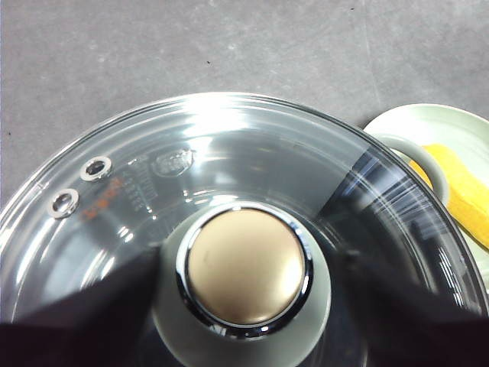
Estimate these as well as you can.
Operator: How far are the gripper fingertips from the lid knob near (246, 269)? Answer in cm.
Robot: 2
